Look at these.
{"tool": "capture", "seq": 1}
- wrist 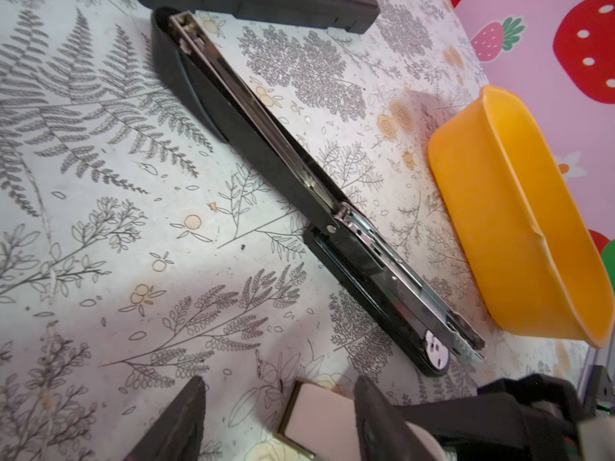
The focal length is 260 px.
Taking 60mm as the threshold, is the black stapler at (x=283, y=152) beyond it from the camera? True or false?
true
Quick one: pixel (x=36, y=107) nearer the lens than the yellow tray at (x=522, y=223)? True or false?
true
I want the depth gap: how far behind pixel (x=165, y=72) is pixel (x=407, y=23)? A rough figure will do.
approx. 257mm
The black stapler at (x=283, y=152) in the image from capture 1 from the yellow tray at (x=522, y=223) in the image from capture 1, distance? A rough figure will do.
approx. 218mm
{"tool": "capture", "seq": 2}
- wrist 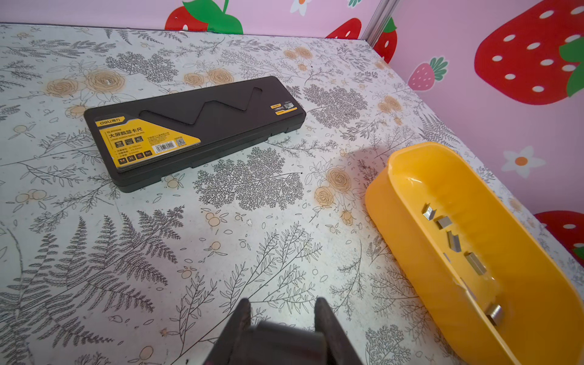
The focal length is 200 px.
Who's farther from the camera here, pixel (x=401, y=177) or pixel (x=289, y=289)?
pixel (x=401, y=177)
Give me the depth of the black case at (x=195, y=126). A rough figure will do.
approx. 235mm
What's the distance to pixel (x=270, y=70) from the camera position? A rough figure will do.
approx. 377mm
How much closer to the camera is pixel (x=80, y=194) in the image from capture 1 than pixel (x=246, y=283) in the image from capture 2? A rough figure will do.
88mm
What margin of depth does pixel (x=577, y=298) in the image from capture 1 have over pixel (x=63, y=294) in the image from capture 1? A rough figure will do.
approx. 227mm
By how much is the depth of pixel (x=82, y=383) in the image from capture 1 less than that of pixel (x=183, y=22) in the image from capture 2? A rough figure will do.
284mm
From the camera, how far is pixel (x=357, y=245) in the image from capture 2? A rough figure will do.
approx. 253mm
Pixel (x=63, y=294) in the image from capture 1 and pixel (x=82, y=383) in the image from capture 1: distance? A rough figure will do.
approx. 34mm
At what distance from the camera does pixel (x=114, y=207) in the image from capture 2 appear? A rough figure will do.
approx. 194mm
